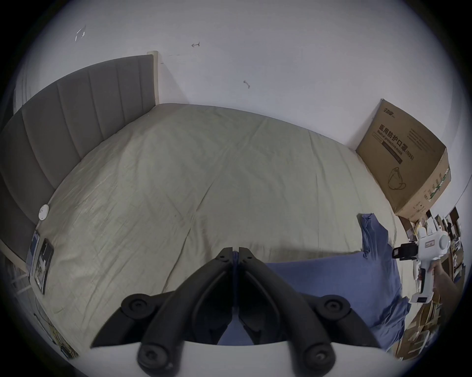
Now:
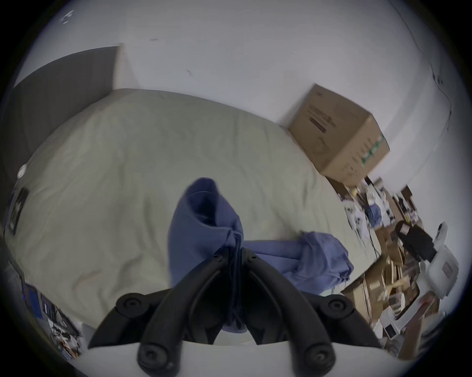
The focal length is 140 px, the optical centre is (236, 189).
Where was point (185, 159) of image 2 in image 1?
[283, 236]
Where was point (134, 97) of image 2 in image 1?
[183, 115]
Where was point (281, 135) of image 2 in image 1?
[357, 165]
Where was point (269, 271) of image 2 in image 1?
on the gripper
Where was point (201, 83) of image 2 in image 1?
[263, 97]
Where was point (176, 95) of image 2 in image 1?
[235, 113]
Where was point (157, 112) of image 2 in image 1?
[220, 141]
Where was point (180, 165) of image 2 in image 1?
[278, 248]
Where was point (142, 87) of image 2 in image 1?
[191, 101]
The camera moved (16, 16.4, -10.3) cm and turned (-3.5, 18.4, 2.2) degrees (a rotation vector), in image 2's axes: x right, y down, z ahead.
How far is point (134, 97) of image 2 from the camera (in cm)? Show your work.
Match in image 1: (183, 115)
Lens distortion: too large to triangulate
Estimated depth ≈ 57.0 cm
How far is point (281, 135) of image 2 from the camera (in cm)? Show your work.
Match in image 1: (357, 165)
Lens distortion: too large to triangulate
Estimated depth ≈ 89.7 cm
